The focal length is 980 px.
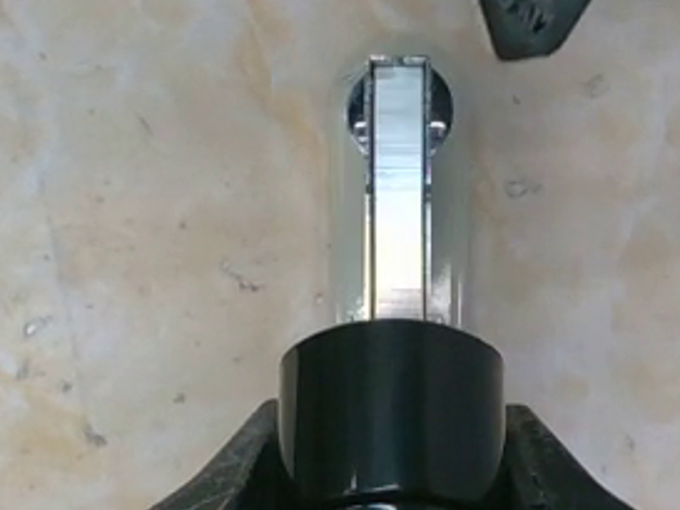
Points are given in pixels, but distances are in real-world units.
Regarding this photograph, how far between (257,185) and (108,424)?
72mm

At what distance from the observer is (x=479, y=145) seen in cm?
27.1

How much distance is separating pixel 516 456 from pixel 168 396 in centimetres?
14.9

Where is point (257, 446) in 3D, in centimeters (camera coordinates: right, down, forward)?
(-1.0, 2.4, 12.3)

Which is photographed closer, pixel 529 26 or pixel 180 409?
pixel 529 26

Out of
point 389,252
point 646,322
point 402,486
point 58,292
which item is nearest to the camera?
point 402,486

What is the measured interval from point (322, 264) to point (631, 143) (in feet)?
0.32

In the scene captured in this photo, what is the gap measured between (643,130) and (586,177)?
0.92 inches

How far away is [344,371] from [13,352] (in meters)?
0.16

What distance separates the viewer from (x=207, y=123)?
0.857ft

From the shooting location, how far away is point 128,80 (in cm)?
25.9

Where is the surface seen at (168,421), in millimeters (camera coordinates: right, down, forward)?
(-43, 43, 253)

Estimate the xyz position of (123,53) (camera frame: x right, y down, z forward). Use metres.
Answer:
(-0.055, -0.052, 0.260)

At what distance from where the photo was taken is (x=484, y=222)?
26.9 cm

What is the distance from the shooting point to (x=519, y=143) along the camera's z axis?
0.27m

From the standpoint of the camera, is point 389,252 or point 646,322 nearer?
point 389,252

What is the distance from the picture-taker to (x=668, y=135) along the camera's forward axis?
28.0 cm

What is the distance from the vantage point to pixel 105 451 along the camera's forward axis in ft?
0.82

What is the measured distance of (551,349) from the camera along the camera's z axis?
0.27 m

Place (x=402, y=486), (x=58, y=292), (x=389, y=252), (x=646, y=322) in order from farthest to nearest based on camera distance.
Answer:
(x=646, y=322), (x=58, y=292), (x=389, y=252), (x=402, y=486)

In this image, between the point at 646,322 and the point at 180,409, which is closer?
the point at 180,409

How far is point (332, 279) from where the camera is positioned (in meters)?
0.26

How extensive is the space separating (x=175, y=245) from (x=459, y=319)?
77mm
